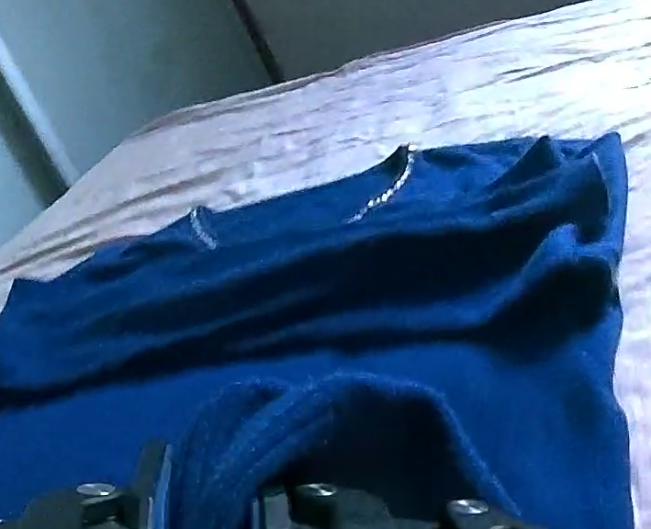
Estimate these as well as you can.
For this image, determine the depth of the spot at <48, 108>.
A: 46.9 inches
B: 91.0 inches
Answer: A
how far away is the spot at <457, 183> from the camera in this shot
A: 171.9 inches
B: 37.2 inches
C: 17.3 inches
D: 80.0 inches
Answer: C
depth of the spot at <93, 261>
A: 31.6 inches
B: 14.6 inches
C: 10.0 inches
D: 21.5 inches
Answer: D
The spot at <600, 432> vs the spot at <494, 245>: is the first one farther from the camera?
A: No
B: Yes
Answer: A
If you measured from the camera, would the spot at <223, 442> or the spot at <86, 38> be closer?
A: the spot at <86, 38>
B: the spot at <223, 442>
Answer: B
The spot at <600, 432> and the spot at <223, 442>: distance?
A: 2.5 inches
B: 6.0 inches
C: 9.2 inches
D: 3.9 inches
Answer: B
